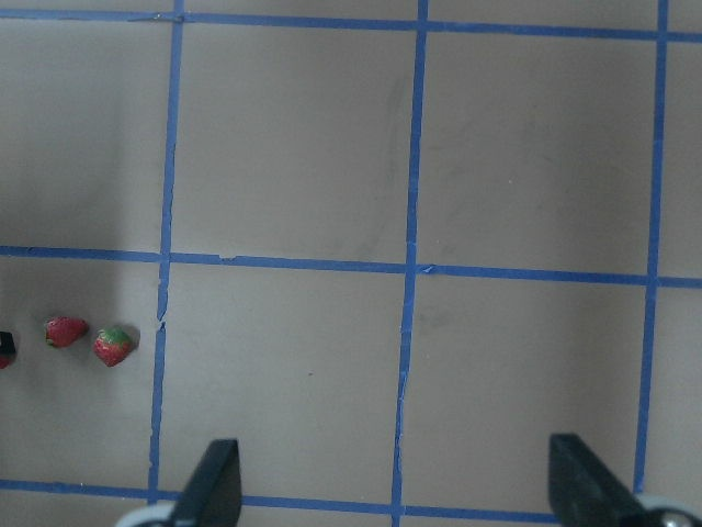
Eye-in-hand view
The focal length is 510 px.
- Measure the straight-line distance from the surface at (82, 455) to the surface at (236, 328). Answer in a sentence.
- The distance of the surface at (82, 455) from the surface at (236, 328) is about 20 cm.
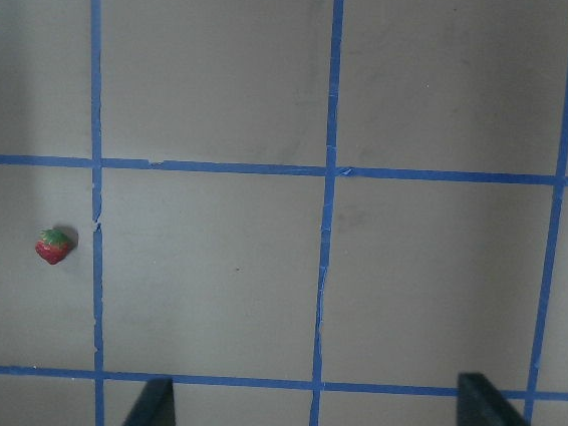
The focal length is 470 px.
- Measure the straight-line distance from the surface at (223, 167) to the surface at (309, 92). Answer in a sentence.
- The distance of the surface at (223, 167) from the surface at (309, 92) is about 12 cm.
